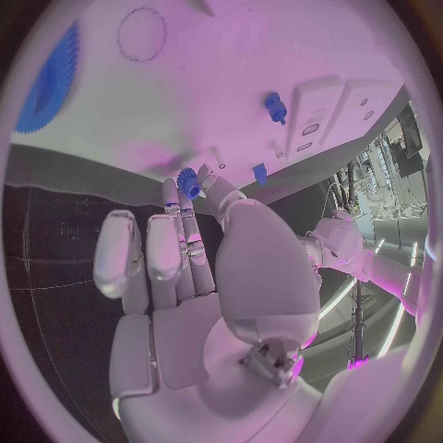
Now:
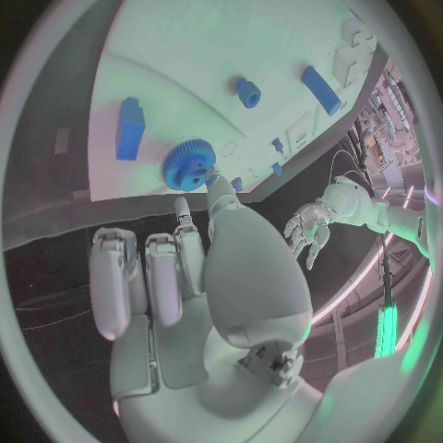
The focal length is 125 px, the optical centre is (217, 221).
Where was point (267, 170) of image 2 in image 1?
[245, 171]
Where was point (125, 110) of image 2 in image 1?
moved
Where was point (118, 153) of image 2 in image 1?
moved
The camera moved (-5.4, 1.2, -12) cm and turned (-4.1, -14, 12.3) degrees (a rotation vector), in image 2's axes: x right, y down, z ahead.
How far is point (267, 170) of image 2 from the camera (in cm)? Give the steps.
Match in image 1: (245, 171)
Lens distortion: too large to triangulate
Depth by eye ≈ 30.2 cm
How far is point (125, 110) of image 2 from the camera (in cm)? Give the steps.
Match in image 1: it moved, so can't triangulate
Depth by eye ≈ 4.5 cm
